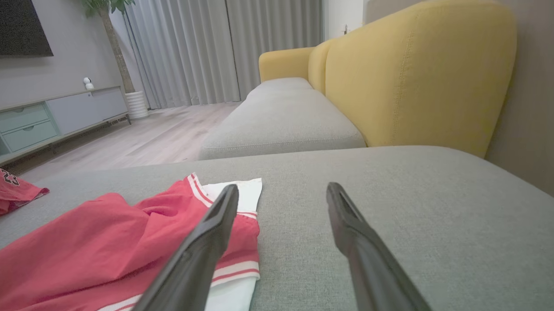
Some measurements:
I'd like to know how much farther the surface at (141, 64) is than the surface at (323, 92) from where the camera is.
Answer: Estimated 2.00 metres.
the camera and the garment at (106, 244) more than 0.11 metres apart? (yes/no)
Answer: Yes.
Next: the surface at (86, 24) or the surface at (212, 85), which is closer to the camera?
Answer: It looks like the surface at (86, 24) is nearer.
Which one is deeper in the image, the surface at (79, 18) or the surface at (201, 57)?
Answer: I think the surface at (201, 57).
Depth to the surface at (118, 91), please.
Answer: About 2.77 metres from the camera.
